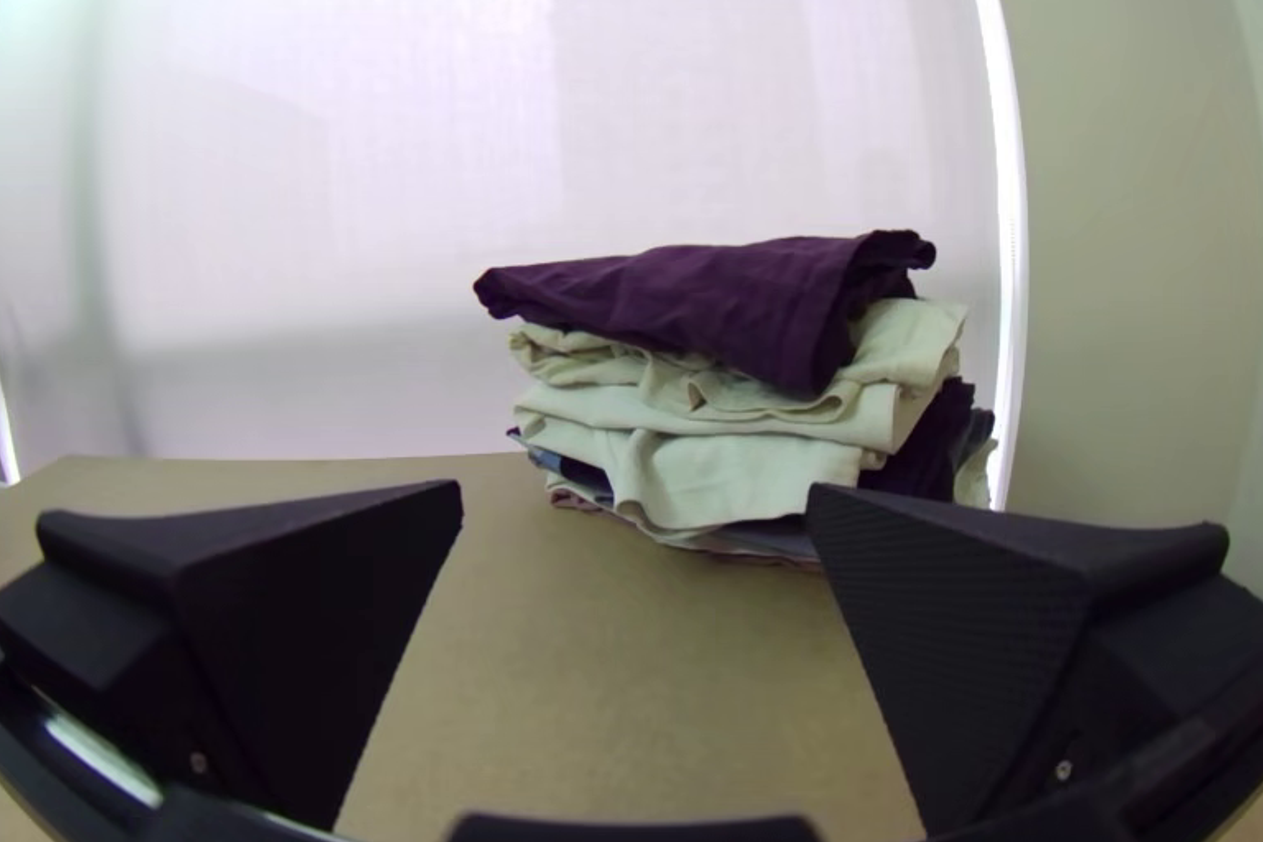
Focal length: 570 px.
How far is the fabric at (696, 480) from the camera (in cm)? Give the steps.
Actual size ~ 5.4 cm
Endpoints: (692, 531), (700, 437)
Apparent size = sqrt((700 - 692)**2 + (531 - 437)**2) = 94 px
Distance = focal length * actual size / apparent size = 570 * 5.4 / 94 = 32.7 cm
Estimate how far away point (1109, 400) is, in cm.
50.3
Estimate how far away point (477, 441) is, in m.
0.666
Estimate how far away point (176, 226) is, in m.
0.593
